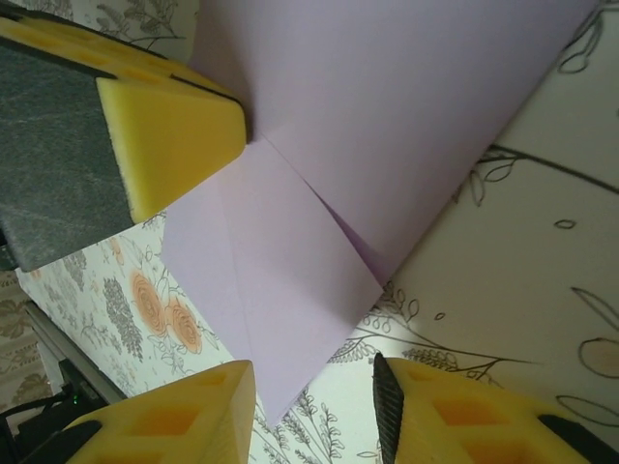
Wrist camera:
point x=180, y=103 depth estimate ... 9.2 cm
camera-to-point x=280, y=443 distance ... 15.9 cm
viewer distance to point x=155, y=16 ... 13.4 cm
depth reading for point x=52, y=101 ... 7.8 cm
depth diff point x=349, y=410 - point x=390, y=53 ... 4.2 cm
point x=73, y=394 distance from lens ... 44.7 cm
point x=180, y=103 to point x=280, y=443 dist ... 13.9 cm
